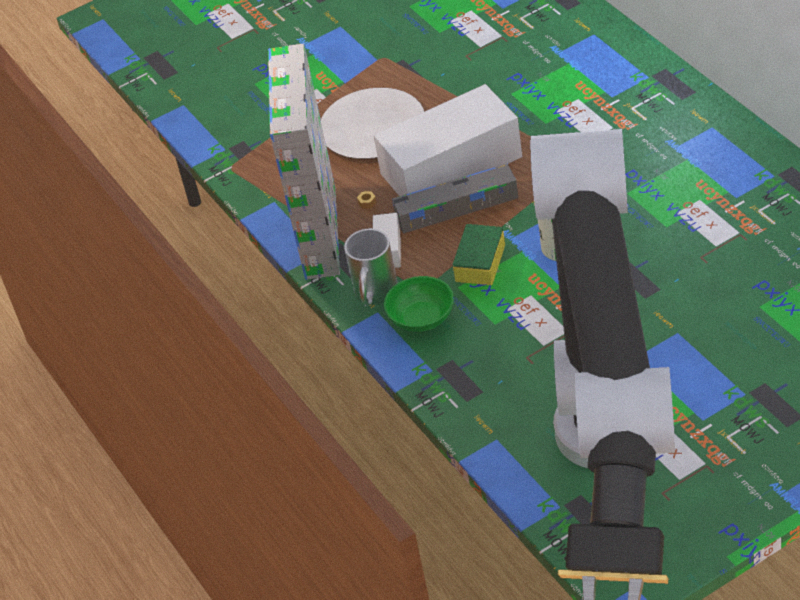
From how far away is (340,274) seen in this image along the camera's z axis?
301.0 centimetres

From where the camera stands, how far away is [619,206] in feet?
7.746

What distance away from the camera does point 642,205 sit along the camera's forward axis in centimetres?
302.6

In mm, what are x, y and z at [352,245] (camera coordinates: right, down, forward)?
(-72, -82, 2938)

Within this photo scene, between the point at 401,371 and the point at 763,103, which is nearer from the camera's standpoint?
the point at 401,371

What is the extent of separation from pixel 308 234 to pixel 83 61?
73.85 inches

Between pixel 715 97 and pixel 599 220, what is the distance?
3.011ft

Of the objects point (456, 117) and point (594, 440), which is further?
point (456, 117)

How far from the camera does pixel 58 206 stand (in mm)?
2915

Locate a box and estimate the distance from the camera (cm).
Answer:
[449,142], 306.0 cm

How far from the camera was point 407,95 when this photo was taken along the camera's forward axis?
3.266 m

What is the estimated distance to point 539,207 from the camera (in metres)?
2.364

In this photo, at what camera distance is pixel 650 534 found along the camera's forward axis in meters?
2.235

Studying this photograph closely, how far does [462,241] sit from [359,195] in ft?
0.747

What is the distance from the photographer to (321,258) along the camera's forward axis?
2.981 m

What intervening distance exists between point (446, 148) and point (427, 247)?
6.34 inches

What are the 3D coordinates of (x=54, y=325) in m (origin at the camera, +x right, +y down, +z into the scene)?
(-0.630, 0.047, 3.552)
